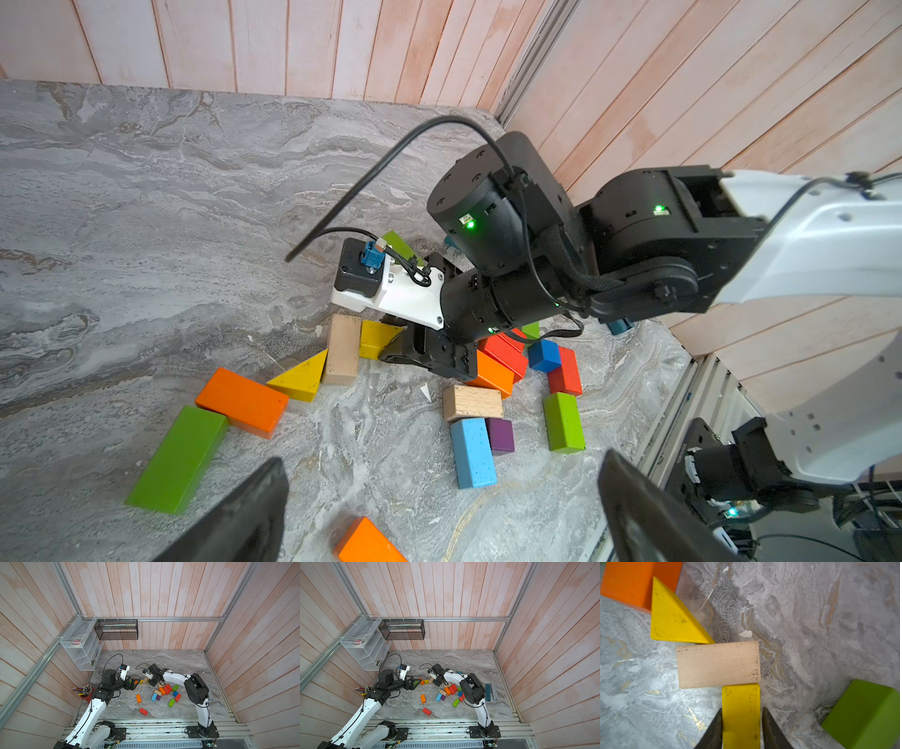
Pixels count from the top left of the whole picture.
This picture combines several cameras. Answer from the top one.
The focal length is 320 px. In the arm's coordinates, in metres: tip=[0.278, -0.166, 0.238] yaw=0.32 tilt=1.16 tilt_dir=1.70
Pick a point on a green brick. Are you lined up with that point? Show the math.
Green brick: pixel (179, 460)
Going straight down, the gripper lands at: (335, 515)
Gap right in the image ≈ -0.114 m
Gap up in the image ≈ 0.025 m
Image right, in the arm's axes = (cos(yaw), sin(yaw)) = (cos(0.32), sin(0.32)) = (0.949, 0.315)
Image up, in the arm's axes = (-sin(yaw), cos(yaw)) = (-0.315, 0.949)
Move = gap right × image right + gap up × image up = -0.114 × (0.949, 0.315) + 0.025 × (-0.315, 0.949) = (-0.116, -0.012) m
Target = tip + move = (0.278, -0.166) + (-0.116, -0.012) = (0.162, -0.178) m
Length of the move = √((-0.116)² + (-0.012)²) = 0.117 m
Lined up (within 0.02 m)? 0.117 ≥ 0.02, so no
